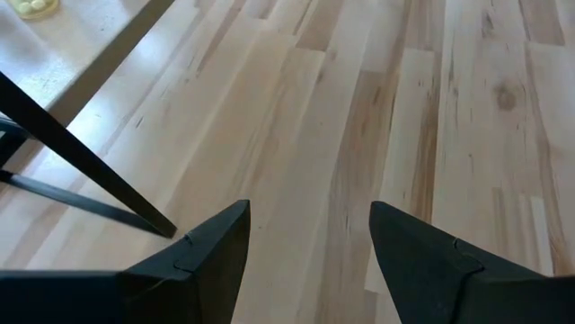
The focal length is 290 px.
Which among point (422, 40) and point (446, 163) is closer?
point (446, 163)

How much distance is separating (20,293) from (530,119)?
368 mm

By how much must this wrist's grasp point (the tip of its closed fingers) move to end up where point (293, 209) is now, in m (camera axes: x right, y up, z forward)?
(-0.007, -0.019, 0.139)

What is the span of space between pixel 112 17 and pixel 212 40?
229mm

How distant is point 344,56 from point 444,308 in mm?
318

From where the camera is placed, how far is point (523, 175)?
0.252 metres

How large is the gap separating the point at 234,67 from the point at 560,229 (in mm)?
342

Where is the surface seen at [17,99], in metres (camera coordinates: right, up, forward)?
(-0.102, 0.024, 0.108)

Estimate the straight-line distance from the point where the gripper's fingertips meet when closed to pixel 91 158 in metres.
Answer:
0.118

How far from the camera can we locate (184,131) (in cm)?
29.6

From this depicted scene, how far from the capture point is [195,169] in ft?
0.898

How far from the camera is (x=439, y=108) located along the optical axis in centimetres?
29.3

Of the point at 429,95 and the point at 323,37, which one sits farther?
the point at 323,37

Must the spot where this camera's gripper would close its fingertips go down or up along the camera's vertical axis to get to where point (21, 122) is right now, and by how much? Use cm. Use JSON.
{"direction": "up", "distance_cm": 3.5}

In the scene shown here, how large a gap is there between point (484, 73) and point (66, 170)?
445 millimetres

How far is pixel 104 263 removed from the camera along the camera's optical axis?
234mm

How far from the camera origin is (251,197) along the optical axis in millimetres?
256

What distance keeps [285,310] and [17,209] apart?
0.847 feet

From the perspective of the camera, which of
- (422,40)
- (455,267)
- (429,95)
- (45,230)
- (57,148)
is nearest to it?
(455,267)

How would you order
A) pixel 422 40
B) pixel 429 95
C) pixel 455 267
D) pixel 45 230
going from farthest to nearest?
pixel 422 40 > pixel 429 95 > pixel 45 230 > pixel 455 267

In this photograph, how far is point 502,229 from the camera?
0.230m

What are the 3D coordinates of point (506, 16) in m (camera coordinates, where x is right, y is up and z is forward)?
(0.270, 0.184, 0.359)

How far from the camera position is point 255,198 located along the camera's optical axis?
0.255 metres

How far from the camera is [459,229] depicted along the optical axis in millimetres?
232

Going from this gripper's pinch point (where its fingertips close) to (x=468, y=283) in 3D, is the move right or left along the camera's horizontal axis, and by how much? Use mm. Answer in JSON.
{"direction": "right", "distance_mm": 25}

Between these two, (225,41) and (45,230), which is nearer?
(45,230)

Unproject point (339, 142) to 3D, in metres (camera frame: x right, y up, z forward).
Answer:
(0.048, 0.021, 0.280)
